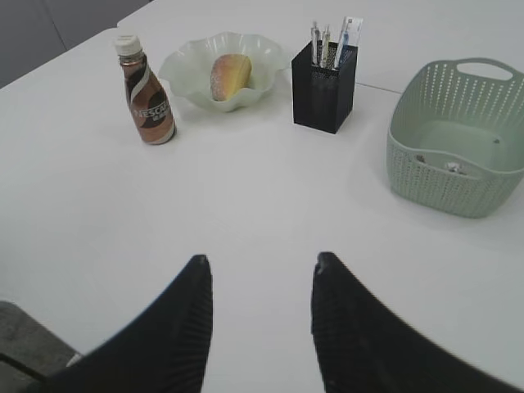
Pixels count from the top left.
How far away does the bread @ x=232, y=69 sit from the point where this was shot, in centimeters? 66.0 centimeters
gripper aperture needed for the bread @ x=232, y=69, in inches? 2.6 inches
